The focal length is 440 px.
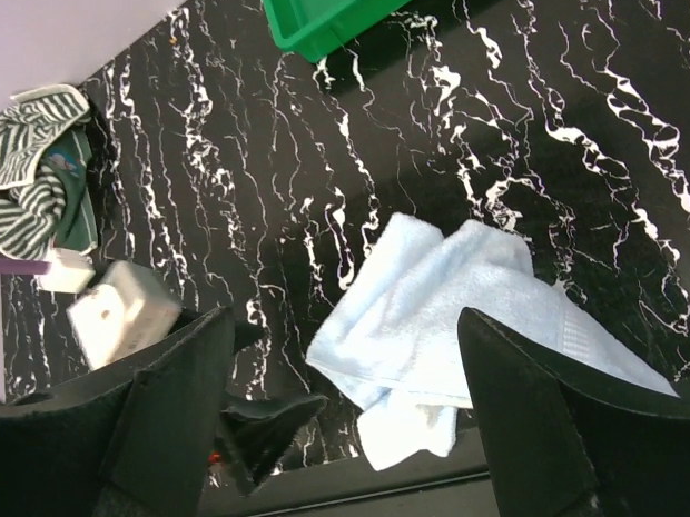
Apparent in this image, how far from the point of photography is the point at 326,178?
1.699ft

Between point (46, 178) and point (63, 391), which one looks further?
point (46, 178)

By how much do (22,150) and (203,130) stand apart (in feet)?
1.122

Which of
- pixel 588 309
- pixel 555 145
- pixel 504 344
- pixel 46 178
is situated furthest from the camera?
pixel 46 178

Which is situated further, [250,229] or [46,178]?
[46,178]

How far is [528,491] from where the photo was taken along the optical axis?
9.3 cm

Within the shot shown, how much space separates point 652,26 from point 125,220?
2.270ft

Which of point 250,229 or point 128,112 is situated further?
point 128,112

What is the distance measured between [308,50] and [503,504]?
52.6 cm

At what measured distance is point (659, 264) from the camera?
1.175 feet

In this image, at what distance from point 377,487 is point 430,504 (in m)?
0.056

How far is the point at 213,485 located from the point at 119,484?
20.56 inches

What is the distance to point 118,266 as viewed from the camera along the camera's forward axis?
0.762ft

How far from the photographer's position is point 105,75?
751 millimetres

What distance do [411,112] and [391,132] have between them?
0.100ft

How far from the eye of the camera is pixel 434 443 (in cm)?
40.5

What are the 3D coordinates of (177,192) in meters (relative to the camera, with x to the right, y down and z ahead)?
(-0.240, -0.094, 0.626)

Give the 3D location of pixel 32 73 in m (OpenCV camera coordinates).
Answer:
(-0.527, -0.312, 0.738)

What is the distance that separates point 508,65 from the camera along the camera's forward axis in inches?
17.41

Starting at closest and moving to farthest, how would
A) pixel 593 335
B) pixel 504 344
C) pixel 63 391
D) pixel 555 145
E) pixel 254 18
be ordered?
pixel 63 391 → pixel 504 344 → pixel 593 335 → pixel 555 145 → pixel 254 18

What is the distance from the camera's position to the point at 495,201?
42.6 centimetres

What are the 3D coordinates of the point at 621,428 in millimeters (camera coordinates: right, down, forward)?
(39, 24, 60)

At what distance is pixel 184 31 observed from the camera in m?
0.677
